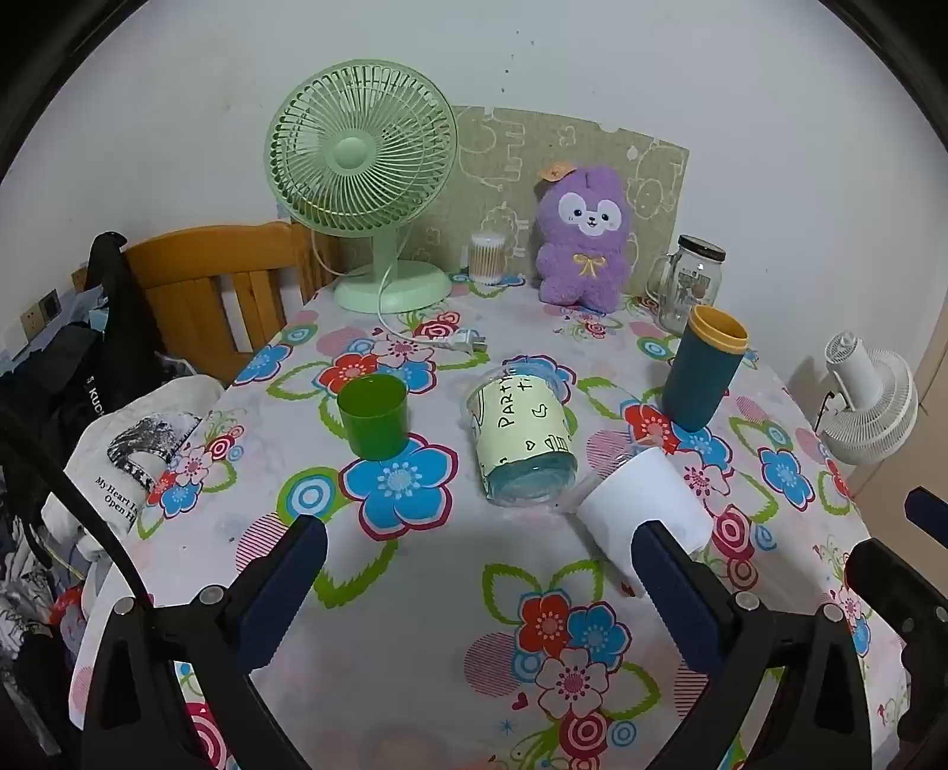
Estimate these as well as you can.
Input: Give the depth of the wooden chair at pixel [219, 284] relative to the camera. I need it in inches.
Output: Somewhere near 23.3 inches.
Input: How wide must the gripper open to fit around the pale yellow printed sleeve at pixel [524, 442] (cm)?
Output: Close to 5.8 centimetres.
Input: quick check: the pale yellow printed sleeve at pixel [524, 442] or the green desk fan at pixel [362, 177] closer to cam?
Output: The pale yellow printed sleeve, I think.
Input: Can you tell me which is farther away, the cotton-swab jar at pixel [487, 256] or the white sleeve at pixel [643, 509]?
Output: The cotton-swab jar, I'd say.
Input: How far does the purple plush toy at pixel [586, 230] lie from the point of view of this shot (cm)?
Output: The purple plush toy at pixel [586, 230] sits about 43.7 centimetres away.
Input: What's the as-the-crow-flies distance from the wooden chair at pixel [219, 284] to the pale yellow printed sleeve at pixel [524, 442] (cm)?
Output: It's about 74.8 centimetres.
